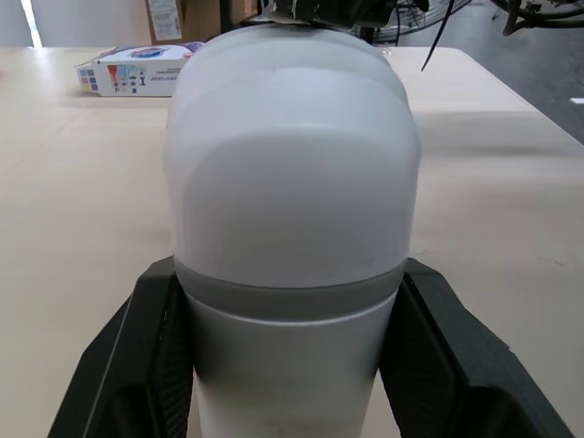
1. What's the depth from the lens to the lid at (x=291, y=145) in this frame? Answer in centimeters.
Around 5.9 cm.
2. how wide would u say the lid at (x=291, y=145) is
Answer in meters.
0.042 m or so.
